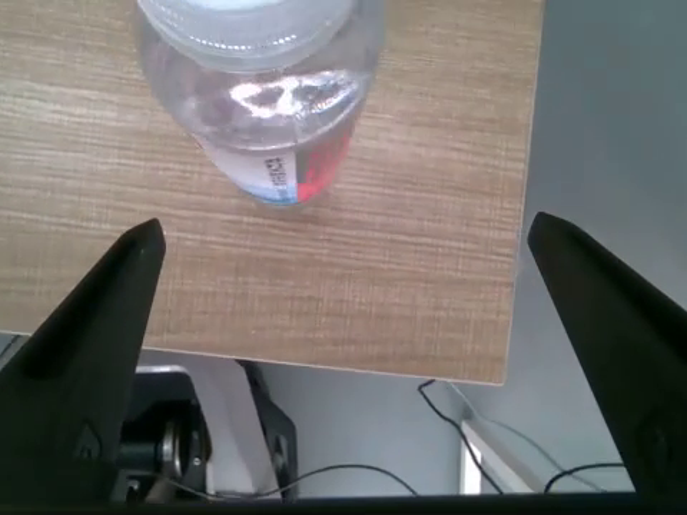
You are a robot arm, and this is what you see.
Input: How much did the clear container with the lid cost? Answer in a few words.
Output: The photo can't show that.
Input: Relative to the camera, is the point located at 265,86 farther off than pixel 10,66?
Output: No
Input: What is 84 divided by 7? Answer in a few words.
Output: It is twelve.
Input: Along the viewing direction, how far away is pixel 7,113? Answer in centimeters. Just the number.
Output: 24.5
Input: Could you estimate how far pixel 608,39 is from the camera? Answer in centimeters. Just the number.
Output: 110.1
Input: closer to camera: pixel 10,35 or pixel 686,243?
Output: pixel 10,35
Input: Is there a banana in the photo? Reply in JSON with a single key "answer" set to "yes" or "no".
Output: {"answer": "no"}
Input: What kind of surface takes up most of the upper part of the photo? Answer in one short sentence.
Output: It is a light brown tabletop with a wood-grain look.
